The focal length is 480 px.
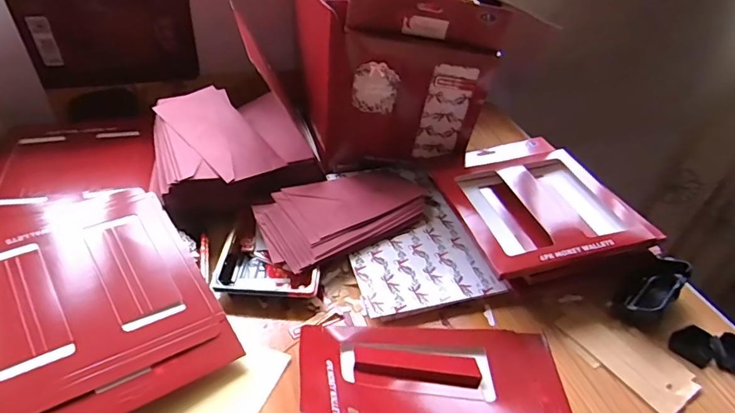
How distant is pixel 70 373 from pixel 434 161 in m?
0.513

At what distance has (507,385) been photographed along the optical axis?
46.1 centimetres

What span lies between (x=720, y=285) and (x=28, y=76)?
192.8 cm

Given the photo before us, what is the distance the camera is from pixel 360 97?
630mm

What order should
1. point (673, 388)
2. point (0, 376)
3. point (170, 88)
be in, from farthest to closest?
point (170, 88), point (673, 388), point (0, 376)

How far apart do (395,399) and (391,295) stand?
0.123 meters

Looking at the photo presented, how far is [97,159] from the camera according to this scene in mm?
679

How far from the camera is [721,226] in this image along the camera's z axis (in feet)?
4.649

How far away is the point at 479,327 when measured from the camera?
52.0 centimetres

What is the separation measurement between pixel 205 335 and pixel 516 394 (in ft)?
0.985

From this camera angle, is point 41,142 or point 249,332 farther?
point 41,142

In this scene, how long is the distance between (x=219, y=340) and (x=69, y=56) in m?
0.537

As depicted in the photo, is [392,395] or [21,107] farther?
[21,107]

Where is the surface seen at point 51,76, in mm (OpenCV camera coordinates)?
(-483, -199, 738)

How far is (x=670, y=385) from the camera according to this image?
1.545 ft

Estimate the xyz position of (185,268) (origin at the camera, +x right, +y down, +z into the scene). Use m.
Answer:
(-0.194, 0.066, 0.513)

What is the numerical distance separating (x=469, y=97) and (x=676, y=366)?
0.384m

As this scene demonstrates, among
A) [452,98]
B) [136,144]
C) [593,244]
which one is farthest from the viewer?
[136,144]

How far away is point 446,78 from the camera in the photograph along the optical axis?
2.024 ft

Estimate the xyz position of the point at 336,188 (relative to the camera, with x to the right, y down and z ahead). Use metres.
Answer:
(-0.041, -0.023, 0.633)

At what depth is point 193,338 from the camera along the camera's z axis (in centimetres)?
45.9

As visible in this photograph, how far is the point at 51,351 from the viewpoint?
0.419 meters

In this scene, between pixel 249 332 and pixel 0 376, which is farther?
pixel 249 332
